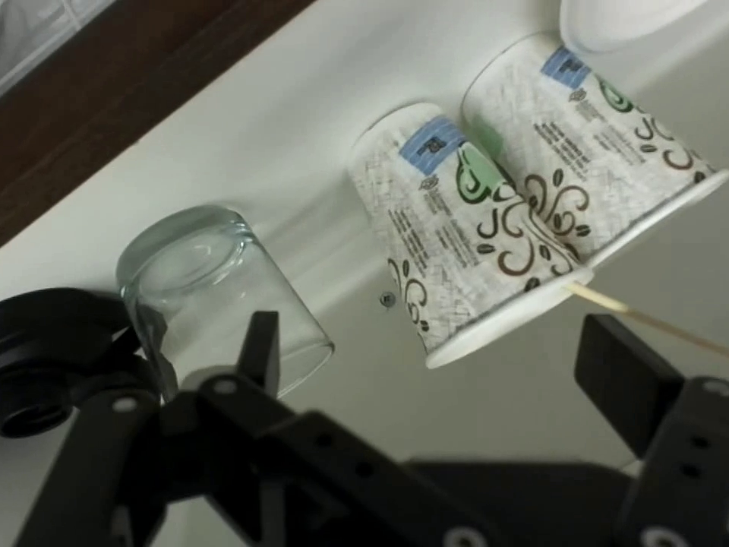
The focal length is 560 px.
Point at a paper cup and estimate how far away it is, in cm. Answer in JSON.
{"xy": [604, 172], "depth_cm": 25.5}
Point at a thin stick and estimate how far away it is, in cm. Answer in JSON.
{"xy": [577, 289], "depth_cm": 25.3}
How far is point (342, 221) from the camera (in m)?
0.359
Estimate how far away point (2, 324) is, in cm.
23.2
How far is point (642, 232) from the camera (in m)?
0.245
